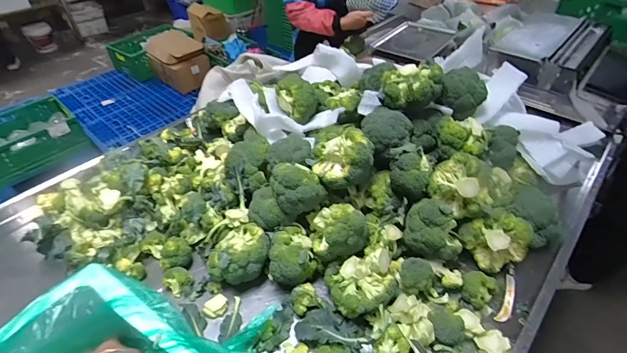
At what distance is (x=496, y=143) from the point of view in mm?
823

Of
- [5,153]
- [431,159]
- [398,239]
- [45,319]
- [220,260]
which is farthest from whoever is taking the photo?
[5,153]

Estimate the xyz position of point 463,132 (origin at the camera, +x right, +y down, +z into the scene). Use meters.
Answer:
(0.324, -0.095, 0.741)

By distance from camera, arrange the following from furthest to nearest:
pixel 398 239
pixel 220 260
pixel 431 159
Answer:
pixel 431 159 > pixel 398 239 > pixel 220 260

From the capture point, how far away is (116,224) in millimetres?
811

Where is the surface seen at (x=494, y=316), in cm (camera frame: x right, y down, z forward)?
(36.8, 28.4, 69.6)

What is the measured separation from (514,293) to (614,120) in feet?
2.94

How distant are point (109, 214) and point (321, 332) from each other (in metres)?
0.54

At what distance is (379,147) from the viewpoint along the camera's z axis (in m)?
0.83

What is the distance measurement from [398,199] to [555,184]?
478 millimetres

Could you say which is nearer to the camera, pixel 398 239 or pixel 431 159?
pixel 398 239

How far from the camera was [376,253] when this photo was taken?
65.4 cm

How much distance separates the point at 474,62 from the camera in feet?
3.17

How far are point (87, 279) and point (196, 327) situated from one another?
0.26 m

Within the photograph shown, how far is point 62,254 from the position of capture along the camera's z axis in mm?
695

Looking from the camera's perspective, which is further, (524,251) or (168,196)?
(168,196)

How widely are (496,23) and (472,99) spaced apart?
4.243 feet

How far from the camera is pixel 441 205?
2.270 ft

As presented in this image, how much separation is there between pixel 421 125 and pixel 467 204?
0.744ft

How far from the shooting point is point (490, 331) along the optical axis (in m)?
0.64

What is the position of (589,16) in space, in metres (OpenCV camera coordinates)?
(1.178, -0.682, 1.463)

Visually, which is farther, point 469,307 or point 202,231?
point 202,231

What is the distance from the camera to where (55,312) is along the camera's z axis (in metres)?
0.46
